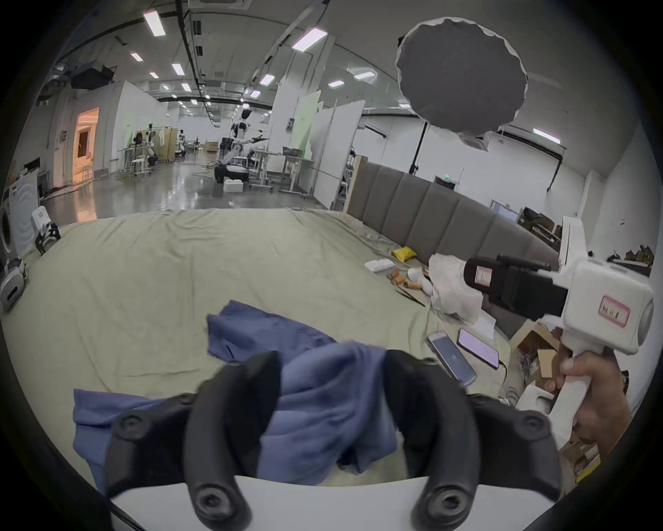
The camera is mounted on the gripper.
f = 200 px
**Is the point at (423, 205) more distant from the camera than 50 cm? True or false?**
true

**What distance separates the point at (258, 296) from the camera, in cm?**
41.0 cm

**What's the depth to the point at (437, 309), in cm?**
55.3 cm

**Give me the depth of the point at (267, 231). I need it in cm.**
71.3 cm

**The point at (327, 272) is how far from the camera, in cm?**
57.1 cm

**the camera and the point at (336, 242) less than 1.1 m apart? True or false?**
true

